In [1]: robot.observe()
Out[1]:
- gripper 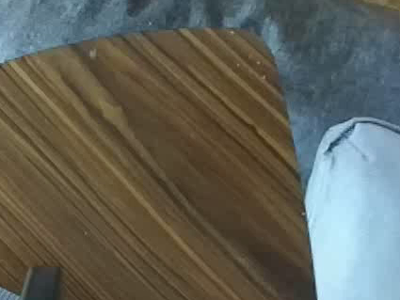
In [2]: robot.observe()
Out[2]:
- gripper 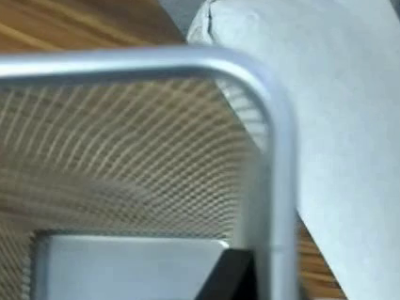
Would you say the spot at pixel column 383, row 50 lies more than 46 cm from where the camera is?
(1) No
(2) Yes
(2)
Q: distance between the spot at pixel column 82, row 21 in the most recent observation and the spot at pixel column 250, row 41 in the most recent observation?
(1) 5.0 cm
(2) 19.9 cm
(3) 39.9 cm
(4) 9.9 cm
(3)
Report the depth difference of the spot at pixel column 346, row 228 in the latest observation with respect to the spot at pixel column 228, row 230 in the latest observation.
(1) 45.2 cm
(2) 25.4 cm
(1)
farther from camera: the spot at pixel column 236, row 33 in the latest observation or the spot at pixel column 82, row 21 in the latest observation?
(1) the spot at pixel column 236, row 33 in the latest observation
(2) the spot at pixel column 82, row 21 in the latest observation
(1)
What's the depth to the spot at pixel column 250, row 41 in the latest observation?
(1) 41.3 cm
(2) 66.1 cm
(2)
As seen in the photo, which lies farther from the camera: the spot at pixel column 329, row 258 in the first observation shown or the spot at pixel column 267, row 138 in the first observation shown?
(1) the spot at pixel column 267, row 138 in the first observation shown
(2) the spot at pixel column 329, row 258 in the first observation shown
(2)
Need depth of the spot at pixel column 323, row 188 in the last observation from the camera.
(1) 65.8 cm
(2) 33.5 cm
(1)
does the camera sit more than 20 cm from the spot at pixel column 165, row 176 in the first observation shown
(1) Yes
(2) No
(1)
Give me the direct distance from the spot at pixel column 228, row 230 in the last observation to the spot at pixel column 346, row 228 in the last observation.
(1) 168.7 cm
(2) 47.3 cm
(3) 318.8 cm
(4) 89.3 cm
(2)
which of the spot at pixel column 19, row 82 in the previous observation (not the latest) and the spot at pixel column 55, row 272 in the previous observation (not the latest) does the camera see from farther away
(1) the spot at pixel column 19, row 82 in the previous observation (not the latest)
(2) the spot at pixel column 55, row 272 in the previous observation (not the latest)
(1)
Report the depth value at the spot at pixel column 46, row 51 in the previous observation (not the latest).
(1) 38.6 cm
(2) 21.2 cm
(1)
